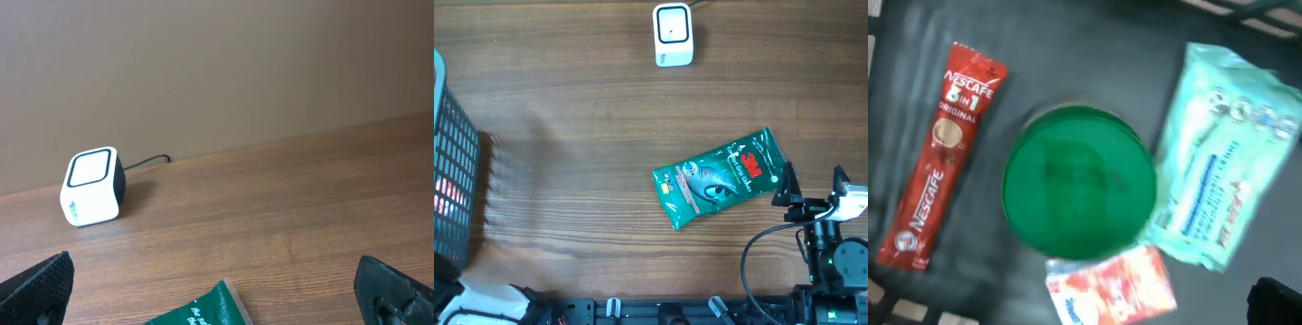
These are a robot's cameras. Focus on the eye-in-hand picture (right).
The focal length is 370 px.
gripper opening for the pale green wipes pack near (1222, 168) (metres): 0.076
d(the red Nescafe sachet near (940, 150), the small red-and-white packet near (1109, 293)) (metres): 0.146
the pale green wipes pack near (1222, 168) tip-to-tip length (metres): 0.125
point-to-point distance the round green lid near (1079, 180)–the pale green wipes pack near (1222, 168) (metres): 0.110
